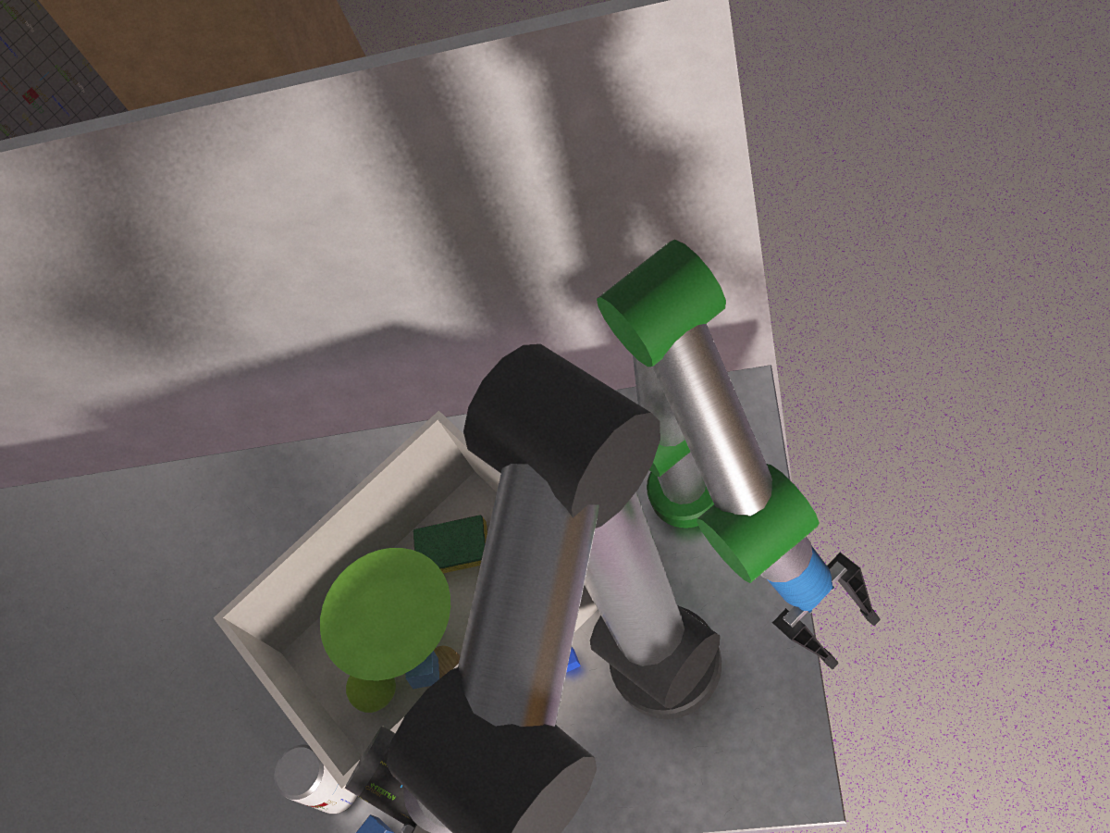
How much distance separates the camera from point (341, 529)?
1484 mm

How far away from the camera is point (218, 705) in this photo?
1.552 metres

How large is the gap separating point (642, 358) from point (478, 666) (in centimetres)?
33.3

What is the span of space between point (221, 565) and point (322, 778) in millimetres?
443

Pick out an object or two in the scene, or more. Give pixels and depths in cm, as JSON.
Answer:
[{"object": "cube", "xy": [425, 673], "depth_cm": 141.4}, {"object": "can", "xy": [310, 781], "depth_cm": 133.9}]

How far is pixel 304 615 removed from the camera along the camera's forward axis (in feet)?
5.072

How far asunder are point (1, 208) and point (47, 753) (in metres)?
0.778

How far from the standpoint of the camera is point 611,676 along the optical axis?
1.402m

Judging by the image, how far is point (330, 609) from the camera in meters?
1.478

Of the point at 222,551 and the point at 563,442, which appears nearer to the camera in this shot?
the point at 563,442

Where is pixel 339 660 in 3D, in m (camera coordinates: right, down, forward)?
(-0.283, 0.320, 1.436)

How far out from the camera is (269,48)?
2696 millimetres

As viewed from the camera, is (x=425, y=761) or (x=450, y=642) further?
(x=450, y=642)

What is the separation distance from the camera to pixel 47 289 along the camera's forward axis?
1.538 meters

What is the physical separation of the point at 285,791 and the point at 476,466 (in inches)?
19.29

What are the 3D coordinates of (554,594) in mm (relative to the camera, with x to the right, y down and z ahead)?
(0, 134, 822)

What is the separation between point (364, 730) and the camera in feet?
4.852
